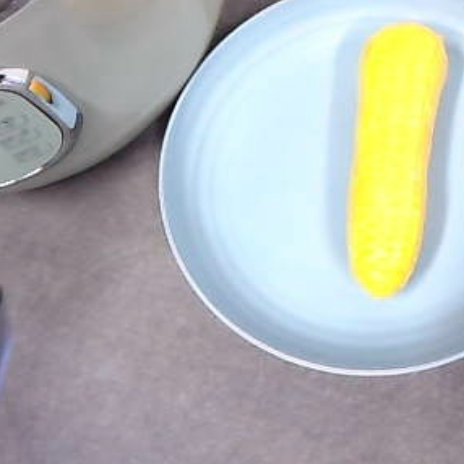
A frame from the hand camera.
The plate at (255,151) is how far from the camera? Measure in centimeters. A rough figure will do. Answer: Close to 38cm.
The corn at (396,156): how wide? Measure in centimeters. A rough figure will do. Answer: Probably around 3cm.
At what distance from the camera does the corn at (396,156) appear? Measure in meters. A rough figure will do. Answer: Somewhere near 0.32m.
